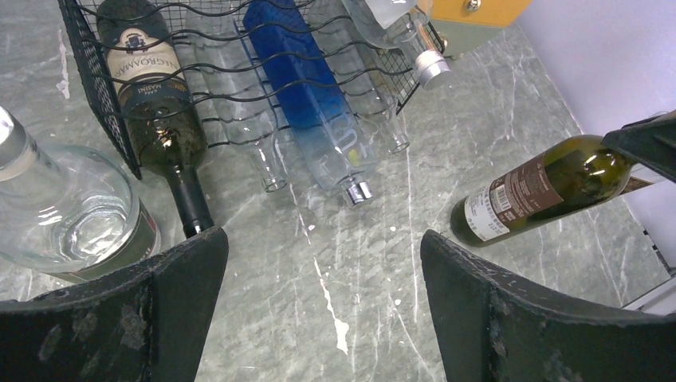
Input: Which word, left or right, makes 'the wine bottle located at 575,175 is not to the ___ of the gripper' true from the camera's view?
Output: left
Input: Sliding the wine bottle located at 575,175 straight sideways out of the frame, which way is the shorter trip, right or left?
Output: right
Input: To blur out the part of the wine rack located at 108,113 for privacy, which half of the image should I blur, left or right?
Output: left
